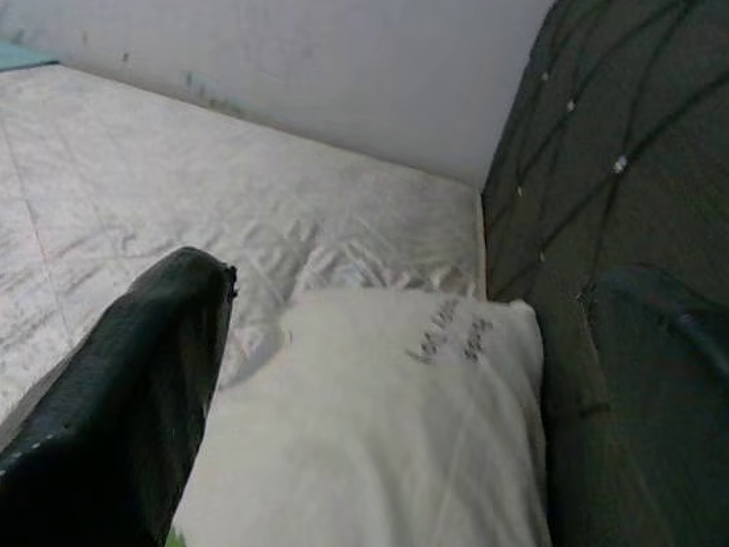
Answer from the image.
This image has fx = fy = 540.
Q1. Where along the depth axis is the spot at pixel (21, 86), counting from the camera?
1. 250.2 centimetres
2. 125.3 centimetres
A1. 2. 125.3 centimetres

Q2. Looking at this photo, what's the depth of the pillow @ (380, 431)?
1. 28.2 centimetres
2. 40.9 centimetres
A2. 2. 40.9 centimetres

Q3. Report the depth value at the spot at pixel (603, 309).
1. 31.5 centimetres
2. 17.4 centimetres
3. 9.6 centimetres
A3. 3. 9.6 centimetres

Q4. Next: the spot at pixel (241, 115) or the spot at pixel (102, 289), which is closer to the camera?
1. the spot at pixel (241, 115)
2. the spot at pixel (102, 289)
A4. 2. the spot at pixel (102, 289)

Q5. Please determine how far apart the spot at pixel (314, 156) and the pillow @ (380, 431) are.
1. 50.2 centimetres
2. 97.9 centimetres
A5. 2. 97.9 centimetres

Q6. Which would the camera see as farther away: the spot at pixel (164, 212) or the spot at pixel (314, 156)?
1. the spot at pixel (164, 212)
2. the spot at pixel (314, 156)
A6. 2. the spot at pixel (314, 156)

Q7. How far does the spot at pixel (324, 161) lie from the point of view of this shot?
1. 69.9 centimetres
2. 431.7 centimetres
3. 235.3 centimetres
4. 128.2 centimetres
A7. 4. 128.2 centimetres

